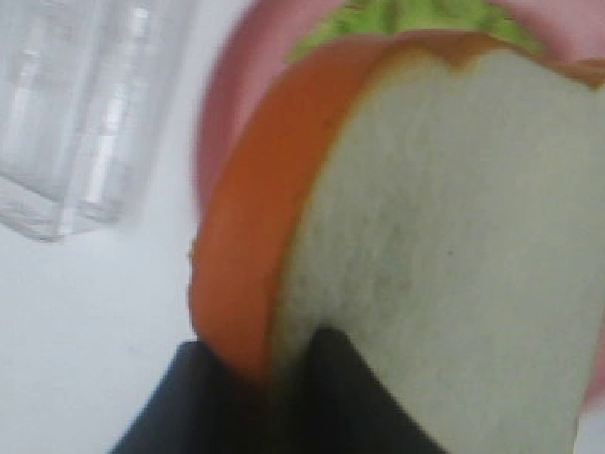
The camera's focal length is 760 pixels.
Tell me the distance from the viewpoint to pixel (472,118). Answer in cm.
It's roughly 12.5 cm from the lens.

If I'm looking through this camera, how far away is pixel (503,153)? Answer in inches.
5.3 in.

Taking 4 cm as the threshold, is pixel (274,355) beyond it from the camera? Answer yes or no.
Yes.

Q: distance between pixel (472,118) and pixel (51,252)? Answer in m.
It's about 0.337 m.

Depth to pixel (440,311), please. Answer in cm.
The depth is 13.0 cm.

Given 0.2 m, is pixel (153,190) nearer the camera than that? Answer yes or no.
No.

